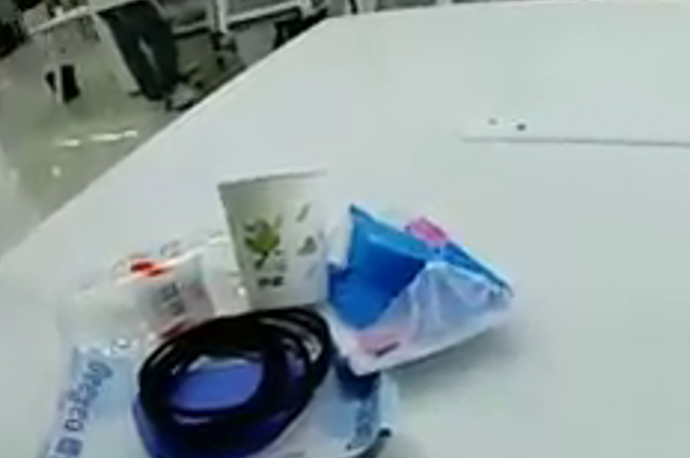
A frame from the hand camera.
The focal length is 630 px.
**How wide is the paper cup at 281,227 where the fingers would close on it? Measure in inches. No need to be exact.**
Best guess: 2 inches.

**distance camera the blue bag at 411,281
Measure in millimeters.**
340 millimeters, roughly.

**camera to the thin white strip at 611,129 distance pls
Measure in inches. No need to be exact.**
Close to 20 inches.

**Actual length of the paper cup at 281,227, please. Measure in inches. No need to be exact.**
It's about 3 inches long.

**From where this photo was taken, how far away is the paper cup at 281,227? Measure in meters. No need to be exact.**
Looks like 0.37 meters.

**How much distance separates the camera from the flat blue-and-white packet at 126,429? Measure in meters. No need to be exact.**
Its depth is about 0.36 meters.

